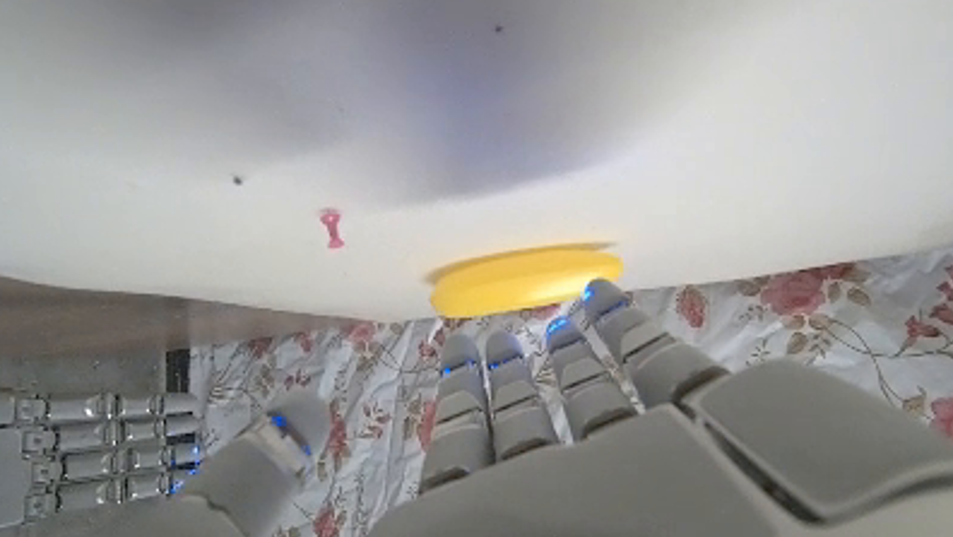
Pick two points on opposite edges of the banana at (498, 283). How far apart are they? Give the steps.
Actual span: about 13.5 cm
Endpoints: (431, 294), (621, 263)
Span in the image = sqrt((621 - 431)^2 + (294 - 263)^2) = 193 px
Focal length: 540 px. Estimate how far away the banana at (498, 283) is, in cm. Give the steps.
Depth = focal length * actual span / span in the image = 540 * 13.5 / 193 = 37.8 cm
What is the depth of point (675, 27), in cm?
13.5
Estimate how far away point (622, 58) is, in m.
0.14
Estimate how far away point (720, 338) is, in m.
0.61
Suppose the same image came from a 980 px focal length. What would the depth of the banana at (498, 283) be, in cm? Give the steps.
Depth = focal length * actual span / span in the image = 980 * 13.5 / 193 = 68.5 cm
